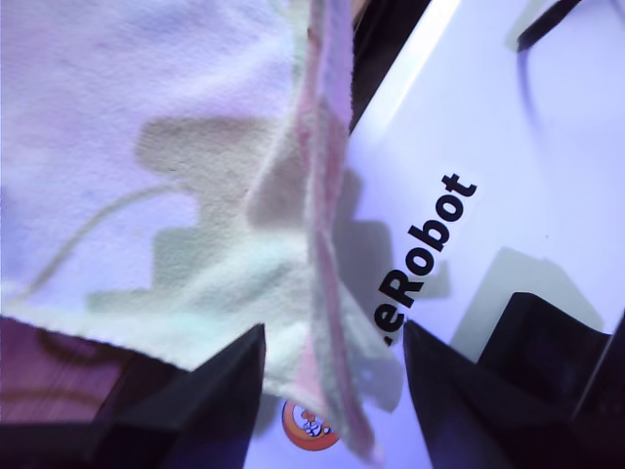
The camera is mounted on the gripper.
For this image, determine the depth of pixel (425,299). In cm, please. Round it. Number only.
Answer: 24
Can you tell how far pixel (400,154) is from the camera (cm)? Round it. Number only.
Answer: 25
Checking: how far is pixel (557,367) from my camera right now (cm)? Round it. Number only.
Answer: 22
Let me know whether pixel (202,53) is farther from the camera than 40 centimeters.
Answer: No.
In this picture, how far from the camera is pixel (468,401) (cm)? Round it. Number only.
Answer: 9
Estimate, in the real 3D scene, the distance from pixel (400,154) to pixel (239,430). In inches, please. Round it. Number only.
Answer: 7
